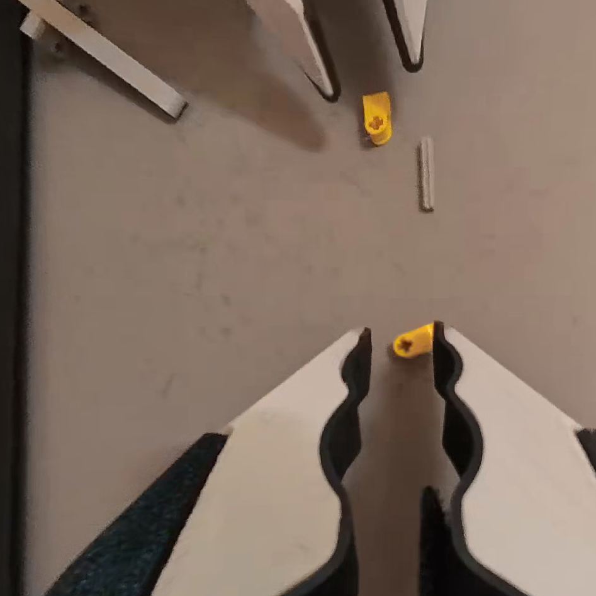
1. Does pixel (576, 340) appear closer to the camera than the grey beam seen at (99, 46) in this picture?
yes
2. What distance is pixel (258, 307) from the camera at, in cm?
19.2cm
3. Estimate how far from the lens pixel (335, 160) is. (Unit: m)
0.189m
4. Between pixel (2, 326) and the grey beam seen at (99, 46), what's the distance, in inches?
4.2in
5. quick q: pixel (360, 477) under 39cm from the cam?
yes
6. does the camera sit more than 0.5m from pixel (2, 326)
no
